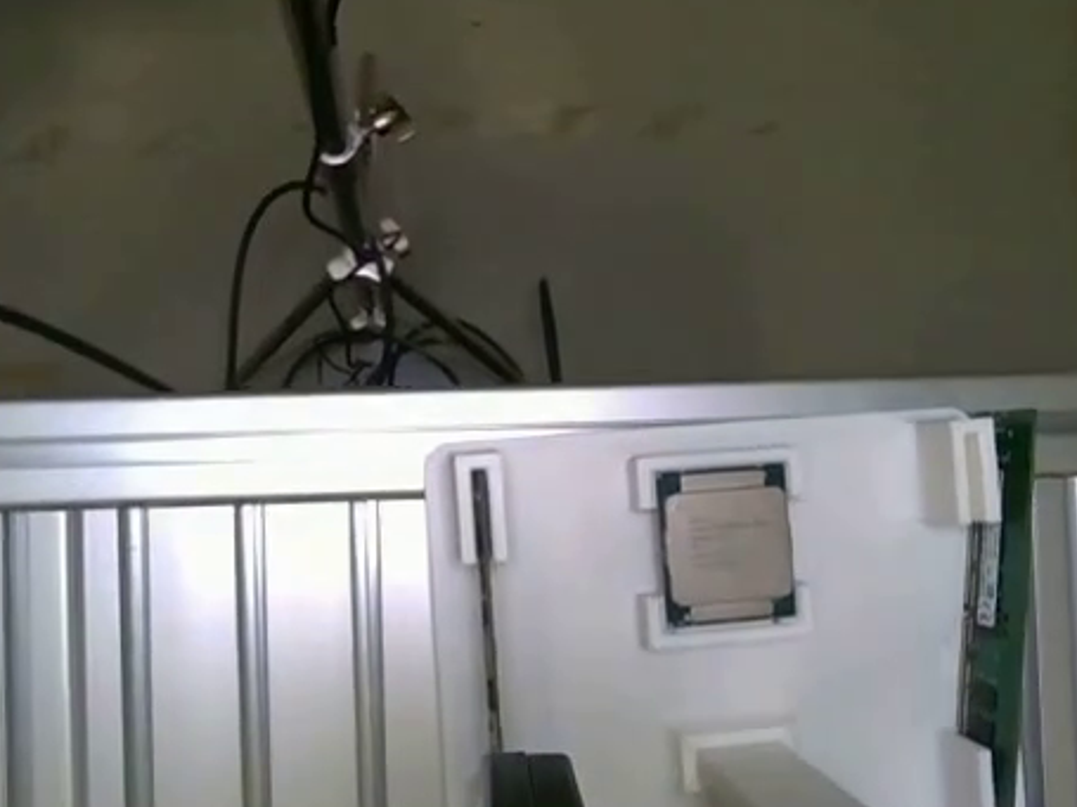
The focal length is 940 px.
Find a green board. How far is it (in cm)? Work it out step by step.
Position in the image: (1000, 552)
Opposite edges: (990, 750), (1008, 414)
Span in pixels = sqrt((1008 - 990)^2 + (750 - 414)^2) = 336 px
Actual span: about 11.2 cm
Depth = focal length * actual span / span in pixels = 940 * 11.2 / 336 = 31.3 cm
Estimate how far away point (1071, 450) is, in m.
0.338
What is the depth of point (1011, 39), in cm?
127.0
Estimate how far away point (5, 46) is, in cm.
117.1
